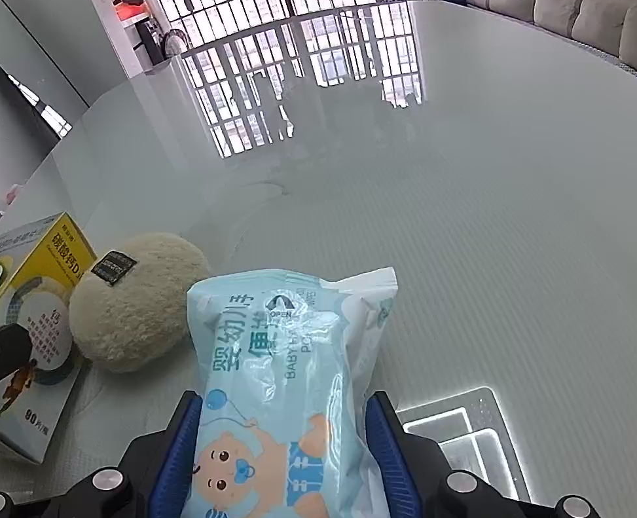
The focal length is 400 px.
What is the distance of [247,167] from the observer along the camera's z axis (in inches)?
12.22

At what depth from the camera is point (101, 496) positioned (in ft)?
0.20

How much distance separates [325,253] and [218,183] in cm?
13.1

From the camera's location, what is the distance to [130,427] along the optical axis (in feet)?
0.52

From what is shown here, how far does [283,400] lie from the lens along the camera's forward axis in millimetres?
94

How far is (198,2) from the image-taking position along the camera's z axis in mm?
3143

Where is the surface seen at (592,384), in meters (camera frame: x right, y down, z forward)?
(0.112, 0.046, 0.130)

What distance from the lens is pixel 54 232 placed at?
7.54 inches

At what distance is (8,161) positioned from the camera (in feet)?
4.64

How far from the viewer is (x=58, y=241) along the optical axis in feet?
0.64

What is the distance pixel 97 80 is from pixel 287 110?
206.5cm

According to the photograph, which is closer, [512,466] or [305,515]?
[305,515]

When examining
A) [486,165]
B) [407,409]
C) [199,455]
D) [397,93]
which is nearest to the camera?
[199,455]

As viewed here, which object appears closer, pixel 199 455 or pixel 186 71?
pixel 199 455

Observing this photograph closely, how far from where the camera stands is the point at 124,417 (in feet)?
0.53

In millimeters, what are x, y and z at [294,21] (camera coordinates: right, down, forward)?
(-41, -547, 811)

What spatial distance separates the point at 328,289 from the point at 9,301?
151mm

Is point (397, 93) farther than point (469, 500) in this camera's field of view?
Yes

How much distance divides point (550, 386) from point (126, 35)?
2.98 meters

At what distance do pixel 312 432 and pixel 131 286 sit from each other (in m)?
0.12

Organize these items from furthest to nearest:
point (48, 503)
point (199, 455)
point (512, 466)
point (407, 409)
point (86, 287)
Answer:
point (86, 287) > point (407, 409) > point (512, 466) > point (199, 455) > point (48, 503)

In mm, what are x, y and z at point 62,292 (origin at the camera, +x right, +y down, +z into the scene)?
(-138, 15, 187)

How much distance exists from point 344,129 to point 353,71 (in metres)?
0.17
